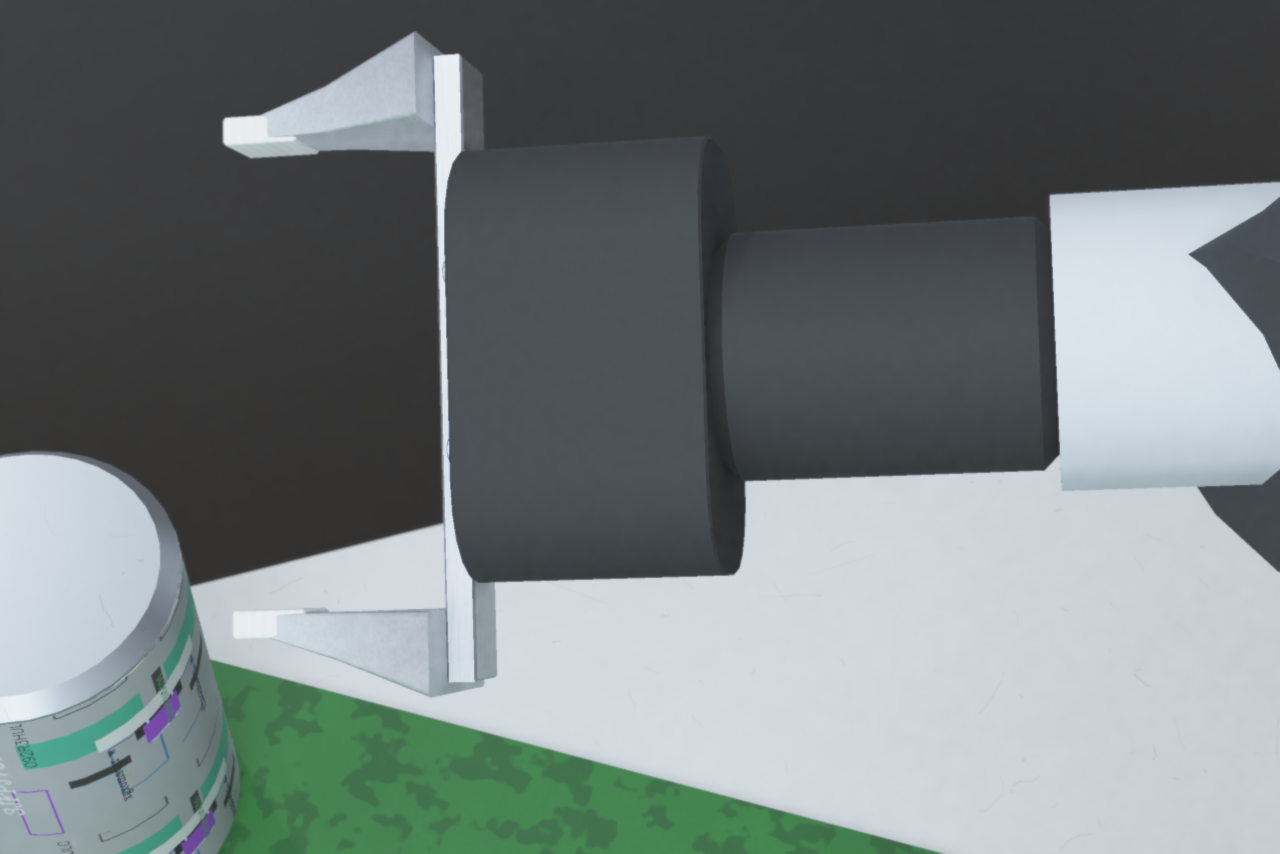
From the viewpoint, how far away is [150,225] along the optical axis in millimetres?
888

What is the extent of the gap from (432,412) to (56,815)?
0.49m

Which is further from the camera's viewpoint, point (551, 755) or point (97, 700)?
point (551, 755)

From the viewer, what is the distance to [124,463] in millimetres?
991

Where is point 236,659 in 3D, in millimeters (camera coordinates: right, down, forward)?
(-111, 64, 653)

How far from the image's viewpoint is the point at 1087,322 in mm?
423

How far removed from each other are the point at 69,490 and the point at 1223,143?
2.127 ft

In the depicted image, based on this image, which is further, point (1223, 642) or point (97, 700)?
point (1223, 642)

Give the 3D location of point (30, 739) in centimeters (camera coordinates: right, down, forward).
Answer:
(-13.5, 6.9, 52.5)

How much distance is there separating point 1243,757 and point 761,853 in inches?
5.25

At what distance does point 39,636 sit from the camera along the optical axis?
526mm

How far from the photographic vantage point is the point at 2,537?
0.54m

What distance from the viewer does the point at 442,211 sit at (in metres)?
0.47

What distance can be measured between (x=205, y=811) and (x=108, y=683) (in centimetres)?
8.1

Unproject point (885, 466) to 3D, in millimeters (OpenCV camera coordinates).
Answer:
(46, 7, 448)

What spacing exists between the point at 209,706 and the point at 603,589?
0.433ft

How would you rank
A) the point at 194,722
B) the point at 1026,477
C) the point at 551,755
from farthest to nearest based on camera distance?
1. the point at 1026,477
2. the point at 551,755
3. the point at 194,722

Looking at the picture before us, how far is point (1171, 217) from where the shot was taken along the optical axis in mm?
430

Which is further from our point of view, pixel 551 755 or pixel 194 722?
pixel 551 755

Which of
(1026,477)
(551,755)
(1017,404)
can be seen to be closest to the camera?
(1017,404)

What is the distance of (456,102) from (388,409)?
1.831 feet

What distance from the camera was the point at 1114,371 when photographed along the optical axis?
0.42m

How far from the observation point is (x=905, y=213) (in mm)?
1019
